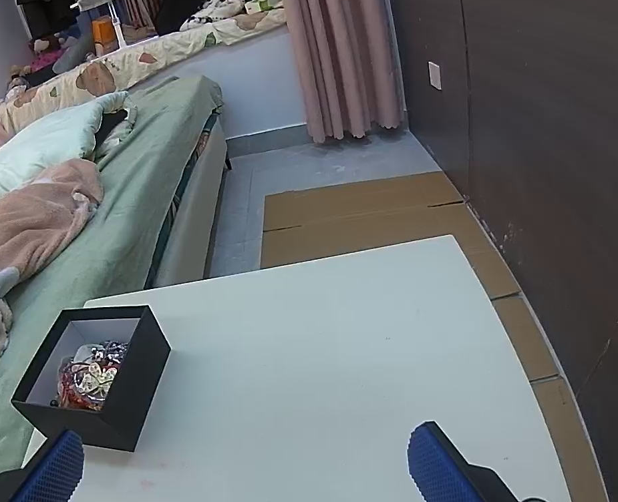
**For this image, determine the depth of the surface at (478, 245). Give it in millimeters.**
1132mm

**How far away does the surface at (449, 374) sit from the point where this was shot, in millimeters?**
303mm

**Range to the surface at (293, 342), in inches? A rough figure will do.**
14in

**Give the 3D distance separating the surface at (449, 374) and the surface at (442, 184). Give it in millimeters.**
1232mm

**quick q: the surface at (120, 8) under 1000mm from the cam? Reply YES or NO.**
NO

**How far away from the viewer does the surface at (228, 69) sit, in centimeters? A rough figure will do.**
168cm

